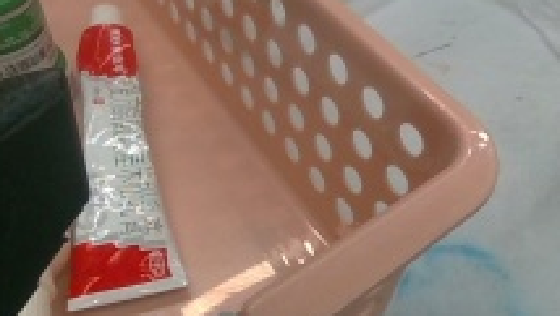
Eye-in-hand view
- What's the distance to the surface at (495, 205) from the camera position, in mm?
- 212 millimetres
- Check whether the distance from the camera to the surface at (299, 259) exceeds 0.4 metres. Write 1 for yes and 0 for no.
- 0
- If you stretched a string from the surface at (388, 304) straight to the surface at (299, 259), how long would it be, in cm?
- 3.3 centimetres
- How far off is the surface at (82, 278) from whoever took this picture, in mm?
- 179 millimetres
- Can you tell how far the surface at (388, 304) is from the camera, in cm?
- 18.7 centimetres
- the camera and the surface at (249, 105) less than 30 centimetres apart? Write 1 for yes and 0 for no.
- 1
